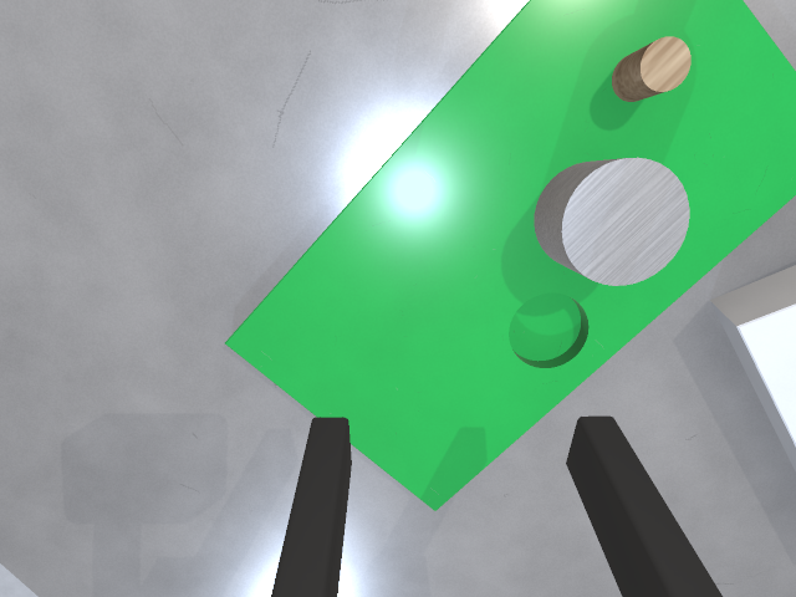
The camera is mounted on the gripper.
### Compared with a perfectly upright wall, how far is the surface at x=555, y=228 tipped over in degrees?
0°.

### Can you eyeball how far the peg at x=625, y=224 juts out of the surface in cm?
3 cm.

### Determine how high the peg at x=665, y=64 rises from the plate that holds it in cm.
2 cm.

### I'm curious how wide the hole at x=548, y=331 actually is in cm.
3 cm.

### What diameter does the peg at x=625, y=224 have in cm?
4 cm.

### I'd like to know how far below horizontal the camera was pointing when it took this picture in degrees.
75°.

